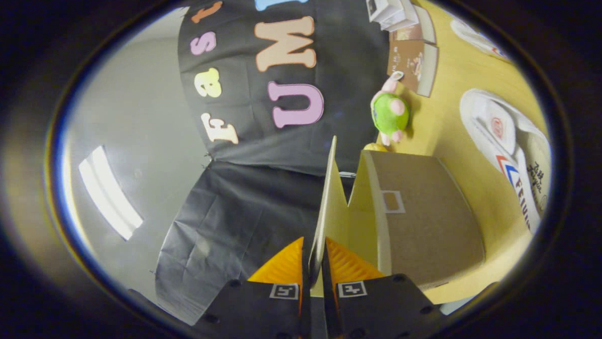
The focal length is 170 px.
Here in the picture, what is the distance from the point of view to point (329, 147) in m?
1.060

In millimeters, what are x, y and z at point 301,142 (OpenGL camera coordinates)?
(4, 205, -1096)

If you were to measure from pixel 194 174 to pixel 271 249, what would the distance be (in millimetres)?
1248

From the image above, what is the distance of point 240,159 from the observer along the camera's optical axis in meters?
1.412

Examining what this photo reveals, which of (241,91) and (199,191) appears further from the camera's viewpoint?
(199,191)

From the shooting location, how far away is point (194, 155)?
1438 millimetres

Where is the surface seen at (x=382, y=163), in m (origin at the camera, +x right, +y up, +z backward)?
(0.126, 0.011, -0.235)

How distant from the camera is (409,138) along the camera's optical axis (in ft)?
1.336

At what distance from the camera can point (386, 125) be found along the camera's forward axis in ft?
1.336

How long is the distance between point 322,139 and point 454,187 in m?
0.897

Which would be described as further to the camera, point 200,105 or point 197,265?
point 200,105

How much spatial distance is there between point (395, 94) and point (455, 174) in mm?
317

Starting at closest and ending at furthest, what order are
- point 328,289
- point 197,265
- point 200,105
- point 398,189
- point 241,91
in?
point 328,289
point 398,189
point 197,265
point 241,91
point 200,105

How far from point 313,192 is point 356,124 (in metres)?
0.554

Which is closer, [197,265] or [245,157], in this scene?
[197,265]

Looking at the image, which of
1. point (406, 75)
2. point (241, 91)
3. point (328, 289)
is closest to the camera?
point (328, 289)

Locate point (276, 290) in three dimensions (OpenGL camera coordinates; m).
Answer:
(-0.014, -0.066, -0.059)

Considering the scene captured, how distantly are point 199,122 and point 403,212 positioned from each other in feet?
5.034

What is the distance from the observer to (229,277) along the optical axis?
2.058 feet

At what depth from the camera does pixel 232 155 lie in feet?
4.618

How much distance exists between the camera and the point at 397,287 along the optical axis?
0.049 metres

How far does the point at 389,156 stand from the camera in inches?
9.87

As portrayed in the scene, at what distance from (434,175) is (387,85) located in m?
0.361
